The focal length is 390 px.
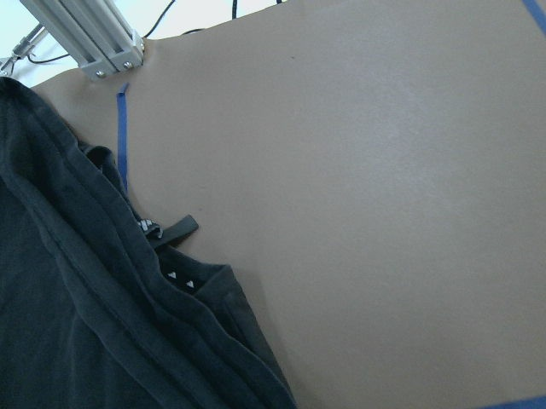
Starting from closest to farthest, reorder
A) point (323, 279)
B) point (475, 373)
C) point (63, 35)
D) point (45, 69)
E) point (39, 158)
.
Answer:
point (475, 373) < point (323, 279) < point (63, 35) < point (39, 158) < point (45, 69)

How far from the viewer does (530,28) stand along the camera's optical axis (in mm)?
339

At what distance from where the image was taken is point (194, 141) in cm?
37.5

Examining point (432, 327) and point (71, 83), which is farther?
point (71, 83)

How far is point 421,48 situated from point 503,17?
76mm

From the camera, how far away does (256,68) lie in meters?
0.393

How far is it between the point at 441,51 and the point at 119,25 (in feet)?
1.000

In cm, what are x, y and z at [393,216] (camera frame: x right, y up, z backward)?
(9.1, -1.0, -30.1)

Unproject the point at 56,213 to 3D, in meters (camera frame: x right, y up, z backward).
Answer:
(-0.205, -0.010, -0.372)

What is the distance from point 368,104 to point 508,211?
14.1 centimetres

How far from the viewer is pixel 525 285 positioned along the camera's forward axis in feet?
0.857

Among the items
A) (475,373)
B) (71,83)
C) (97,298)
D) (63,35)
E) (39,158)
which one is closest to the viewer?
(475,373)

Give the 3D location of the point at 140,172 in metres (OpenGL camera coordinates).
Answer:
(-0.127, 0.029, -0.376)

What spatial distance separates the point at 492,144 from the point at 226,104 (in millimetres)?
235

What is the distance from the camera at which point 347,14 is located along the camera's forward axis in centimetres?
39.4

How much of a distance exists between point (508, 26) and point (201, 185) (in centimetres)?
30.5

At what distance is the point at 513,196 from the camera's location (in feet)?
0.939

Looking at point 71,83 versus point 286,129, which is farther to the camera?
point 71,83

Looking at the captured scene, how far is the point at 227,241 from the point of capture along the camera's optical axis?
1.069 feet

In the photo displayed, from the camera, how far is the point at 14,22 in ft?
2.332

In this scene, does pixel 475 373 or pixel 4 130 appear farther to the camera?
pixel 4 130

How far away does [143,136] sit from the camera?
39.2 centimetres

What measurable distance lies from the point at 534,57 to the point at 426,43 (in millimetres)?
88
